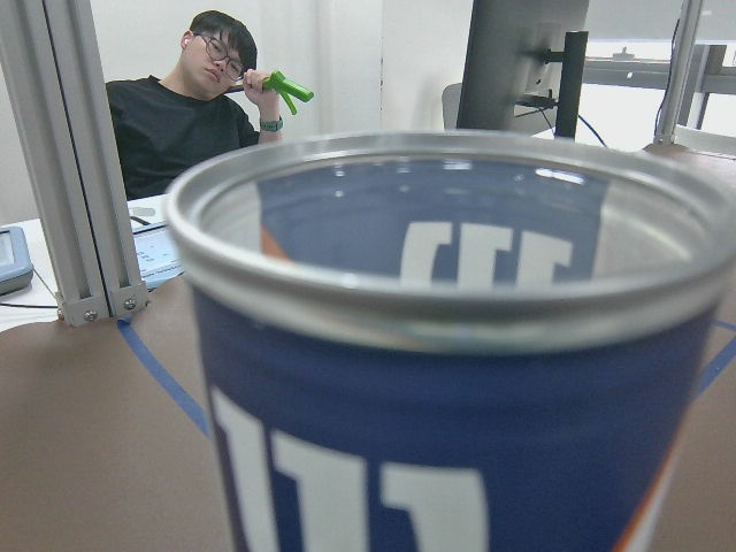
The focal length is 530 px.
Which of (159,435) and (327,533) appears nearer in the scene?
(327,533)

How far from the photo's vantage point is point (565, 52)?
101.3cm

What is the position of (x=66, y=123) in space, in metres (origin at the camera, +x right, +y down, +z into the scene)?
(-0.224, -0.114, 0.394)

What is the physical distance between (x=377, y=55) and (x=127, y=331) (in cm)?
198.0

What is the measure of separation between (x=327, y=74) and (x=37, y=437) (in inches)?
89.30

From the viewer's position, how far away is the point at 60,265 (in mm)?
423

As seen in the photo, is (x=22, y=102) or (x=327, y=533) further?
(x=22, y=102)

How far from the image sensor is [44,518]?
0.279 metres

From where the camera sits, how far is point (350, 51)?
2.247 m

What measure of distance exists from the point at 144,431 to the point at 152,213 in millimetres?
747

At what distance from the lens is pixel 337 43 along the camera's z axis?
2.277m

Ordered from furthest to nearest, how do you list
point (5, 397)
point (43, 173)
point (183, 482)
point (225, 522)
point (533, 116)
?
point (533, 116) → point (43, 173) → point (5, 397) → point (183, 482) → point (225, 522)

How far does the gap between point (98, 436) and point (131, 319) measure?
146 millimetres

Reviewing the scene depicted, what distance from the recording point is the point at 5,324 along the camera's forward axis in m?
0.663

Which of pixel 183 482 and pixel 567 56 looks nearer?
pixel 183 482

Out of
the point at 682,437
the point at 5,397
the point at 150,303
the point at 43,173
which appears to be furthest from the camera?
the point at 150,303

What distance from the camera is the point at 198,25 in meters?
1.304

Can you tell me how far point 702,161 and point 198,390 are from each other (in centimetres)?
105.8

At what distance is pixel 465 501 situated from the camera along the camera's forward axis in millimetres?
156

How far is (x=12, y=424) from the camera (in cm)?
34.3

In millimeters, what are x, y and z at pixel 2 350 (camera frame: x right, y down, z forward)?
(-289, 57, 420)

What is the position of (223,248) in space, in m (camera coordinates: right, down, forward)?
(-0.041, -0.008, 0.152)

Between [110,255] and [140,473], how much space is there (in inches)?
8.18
